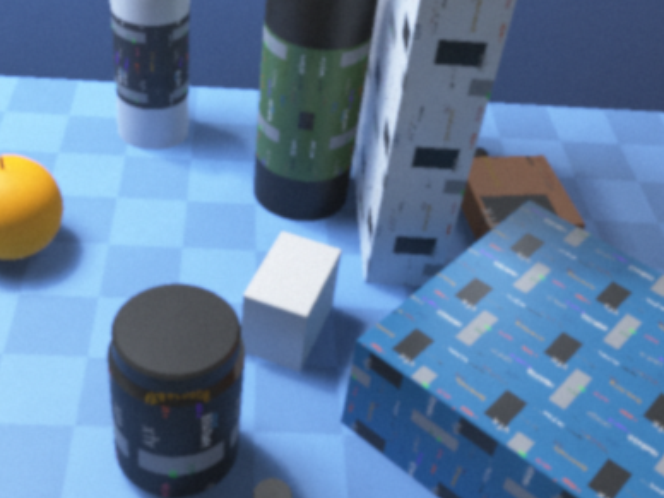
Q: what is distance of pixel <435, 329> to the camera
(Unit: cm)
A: 52.0
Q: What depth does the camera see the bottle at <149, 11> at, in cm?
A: 65.7
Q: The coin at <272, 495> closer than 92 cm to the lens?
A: Yes.
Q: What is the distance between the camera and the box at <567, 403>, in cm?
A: 49.2
